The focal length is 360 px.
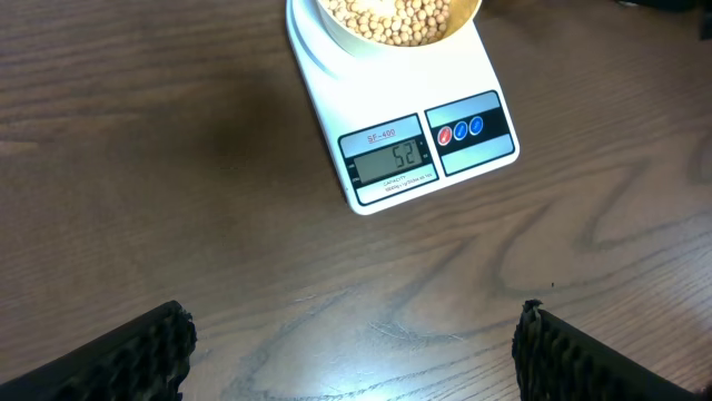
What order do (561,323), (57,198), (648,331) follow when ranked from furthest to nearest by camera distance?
(648,331)
(57,198)
(561,323)

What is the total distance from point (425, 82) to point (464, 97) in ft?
0.113

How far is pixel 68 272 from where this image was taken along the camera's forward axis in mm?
247

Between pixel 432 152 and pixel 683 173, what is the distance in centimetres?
25.8

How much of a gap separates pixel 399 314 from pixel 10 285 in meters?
0.270

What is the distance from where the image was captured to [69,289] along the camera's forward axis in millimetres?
245

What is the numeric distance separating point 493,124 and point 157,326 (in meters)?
0.278

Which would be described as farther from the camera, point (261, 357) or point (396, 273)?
point (396, 273)

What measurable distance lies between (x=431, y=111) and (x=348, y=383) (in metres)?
0.215

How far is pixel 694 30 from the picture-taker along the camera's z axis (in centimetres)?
37.0

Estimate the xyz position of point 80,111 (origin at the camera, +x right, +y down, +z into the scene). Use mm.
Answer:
(-206, -66, 264)

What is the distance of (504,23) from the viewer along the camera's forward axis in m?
0.334

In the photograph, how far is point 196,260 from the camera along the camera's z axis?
26.1 cm

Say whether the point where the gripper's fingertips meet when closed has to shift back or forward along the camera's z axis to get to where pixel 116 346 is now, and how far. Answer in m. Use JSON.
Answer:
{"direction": "back", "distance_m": 0.024}

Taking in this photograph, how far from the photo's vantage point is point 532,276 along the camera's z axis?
0.300 meters

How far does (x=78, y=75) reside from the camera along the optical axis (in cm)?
26.8

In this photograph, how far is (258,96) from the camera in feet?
0.942

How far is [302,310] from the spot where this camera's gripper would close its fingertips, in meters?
0.183

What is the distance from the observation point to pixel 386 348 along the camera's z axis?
0.273 m

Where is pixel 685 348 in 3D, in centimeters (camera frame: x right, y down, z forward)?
(28.5, 12.8, 31.2)

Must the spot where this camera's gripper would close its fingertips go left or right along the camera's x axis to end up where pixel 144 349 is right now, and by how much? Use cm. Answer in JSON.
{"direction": "left", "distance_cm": 4.7}

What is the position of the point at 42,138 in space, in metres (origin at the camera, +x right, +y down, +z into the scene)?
(-0.228, -0.045, 0.258)

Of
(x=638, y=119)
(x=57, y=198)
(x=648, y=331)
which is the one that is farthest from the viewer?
(x=638, y=119)

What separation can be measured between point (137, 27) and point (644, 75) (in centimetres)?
46.0

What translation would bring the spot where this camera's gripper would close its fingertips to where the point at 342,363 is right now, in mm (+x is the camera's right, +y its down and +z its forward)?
(-12, 86, 170)

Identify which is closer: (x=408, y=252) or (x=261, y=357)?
(x=261, y=357)
